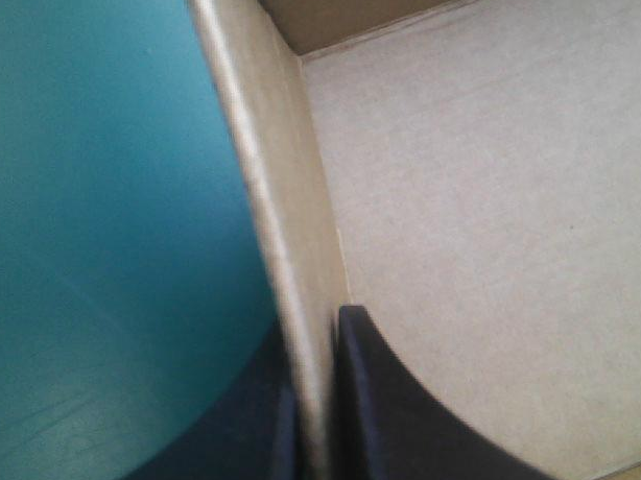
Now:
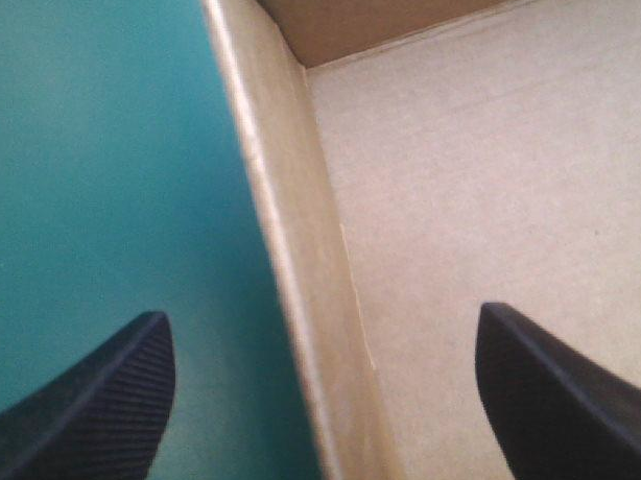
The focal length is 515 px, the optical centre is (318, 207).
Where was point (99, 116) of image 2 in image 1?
[34, 138]
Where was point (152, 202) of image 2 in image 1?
[84, 206]
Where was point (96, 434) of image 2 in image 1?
on the gripper
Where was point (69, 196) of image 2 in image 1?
[10, 205]
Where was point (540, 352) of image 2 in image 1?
on the gripper
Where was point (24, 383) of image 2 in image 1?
out of view
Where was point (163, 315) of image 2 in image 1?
on the gripper
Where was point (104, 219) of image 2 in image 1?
[42, 223]
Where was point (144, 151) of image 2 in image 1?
[75, 165]
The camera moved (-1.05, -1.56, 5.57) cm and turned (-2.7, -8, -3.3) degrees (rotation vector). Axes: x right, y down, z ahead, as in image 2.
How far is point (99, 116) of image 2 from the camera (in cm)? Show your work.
Match in image 1: (34, 138)
Lens distortion: small
Without the rotation = (34, 138) rotated by (2.7, 8, 3.3) degrees = (125, 105)
Parallax in x = 125 - 99 = 26 px
Pixels from centre = 125 - 318 = -193 px
Depth = (focal length * move right - pixels from centre * move ahead) / parallax = (515 * (-1.05) - (-193) * 5.57) / 26 = (-540.75 - (-1075.01)) / 26 = 534.26 / 26 = 20.5 cm
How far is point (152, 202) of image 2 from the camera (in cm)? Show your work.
Match in image 1: (84, 206)
Lens distortion: small
Without the rotation = (84, 206) rotated by (2.7, 8, 3.3) degrees = (167, 172)
Parallax in y = 172 - 202 = -30 px
Pixels from centre = 172 - 207 = -35 px
Depth = (focal length * move down - pixels from centre * move ahead) / parallax = (515 * (-1.56) - (-35) * 5.57) / (-30) = (-803.4 - (-194.95)) / (-30) = -608.45 / (-30) = 20.3 cm
